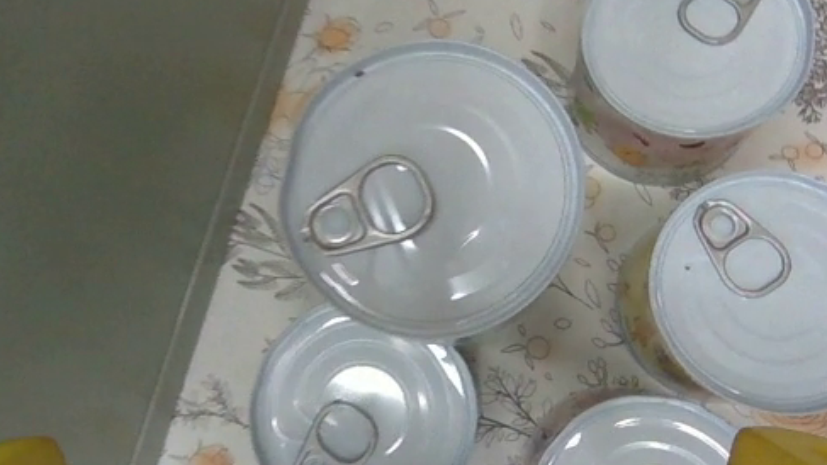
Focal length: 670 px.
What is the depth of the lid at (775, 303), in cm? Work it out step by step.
True size ~ 7.2 cm
Edges: (741, 401), (819, 183)
Size in pixels = sqrt((819 - 741)**2 + (401 - 183)**2) = 232 px
Depth = focal length * true size / size in pixels = 670 * 7.2 / 232 = 20.8 cm
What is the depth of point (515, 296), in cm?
15.3
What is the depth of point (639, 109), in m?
0.221
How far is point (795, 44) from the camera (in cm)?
21.7
